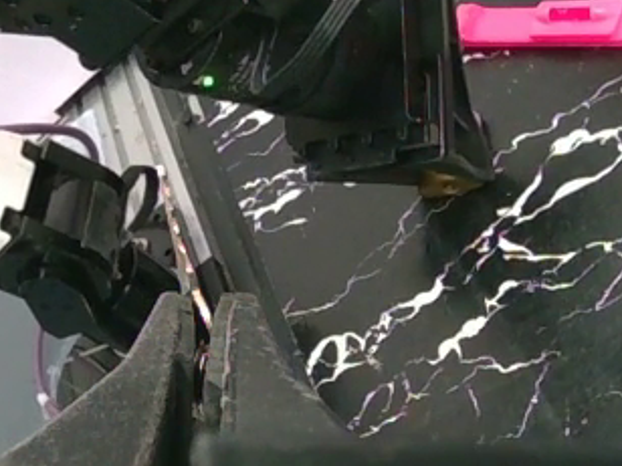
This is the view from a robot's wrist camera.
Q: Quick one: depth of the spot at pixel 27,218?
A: 44.0 centimeters
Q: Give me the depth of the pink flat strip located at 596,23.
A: 47.7 centimeters
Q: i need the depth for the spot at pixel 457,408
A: 42.2 centimeters
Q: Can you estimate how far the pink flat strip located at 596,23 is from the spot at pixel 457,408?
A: 22.0 centimeters
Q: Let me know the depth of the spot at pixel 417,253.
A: 48.4 centimeters
